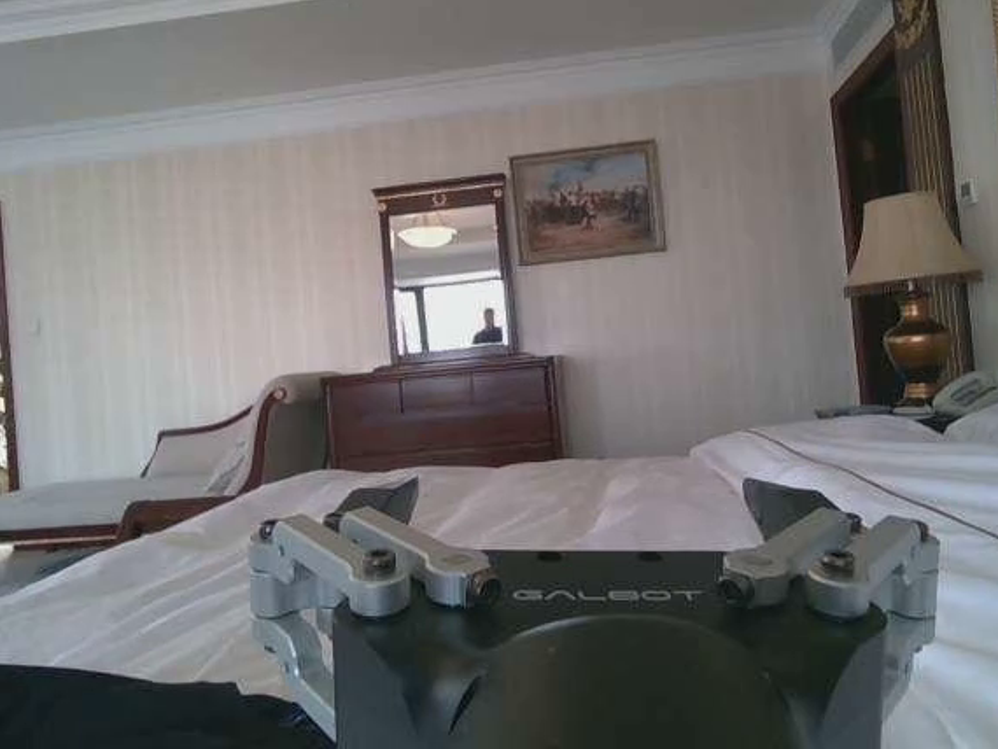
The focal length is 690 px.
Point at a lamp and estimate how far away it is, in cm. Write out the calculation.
Position in the image: (906, 249)
Opposite edges: (875, 201), (947, 356)
Apparent span = √((947 − 875)² + (356 − 201)²) = 171 px
True span ≈ 57.0 cm
Depth = focal length × true span / apparent span = 690 × 57.0 / 171 = 230.0 cm
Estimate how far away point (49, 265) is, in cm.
393.7
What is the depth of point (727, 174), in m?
3.635
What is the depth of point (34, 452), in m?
3.923
